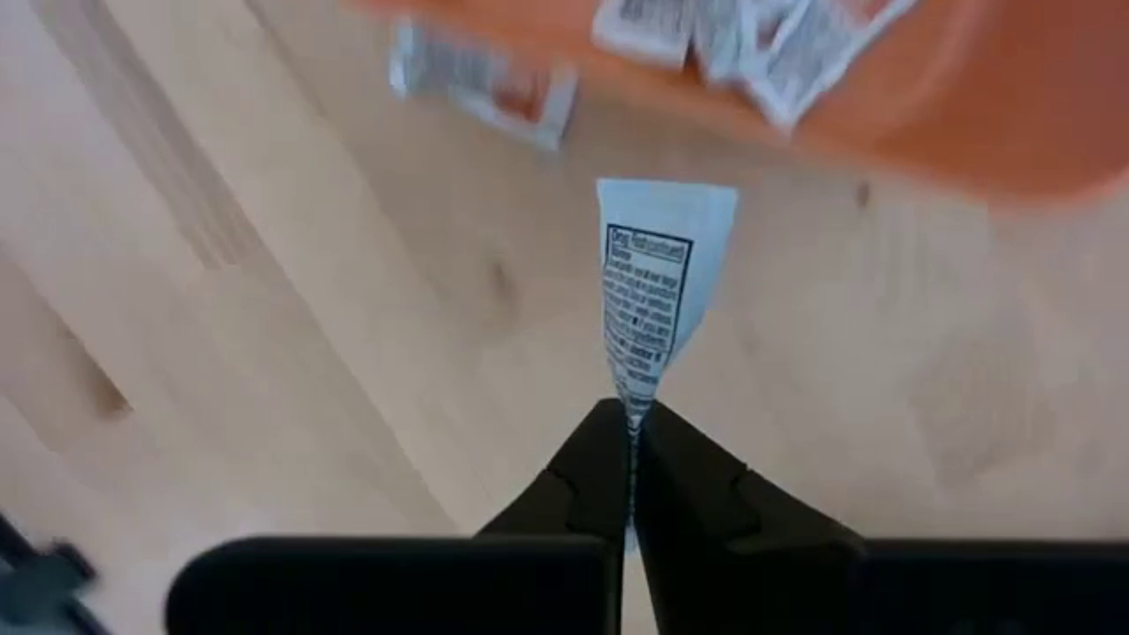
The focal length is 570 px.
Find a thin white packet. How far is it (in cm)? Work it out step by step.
Pixel: (519, 96)
Edges: (391, 58), (570, 111)
Span in pixels = sqrt((570 - 391)^2 + (111 - 58)^2) = 187 px
Actual span ≈ 6.2 cm
Distance from the camera = focal length * actual span / span in pixels = 570 * 6.2 / 187 = 18.9 cm
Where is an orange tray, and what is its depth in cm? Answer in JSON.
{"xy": [978, 104], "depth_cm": 17.0}
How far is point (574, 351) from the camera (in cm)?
21.7
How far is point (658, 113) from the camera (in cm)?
19.0
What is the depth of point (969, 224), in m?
0.194
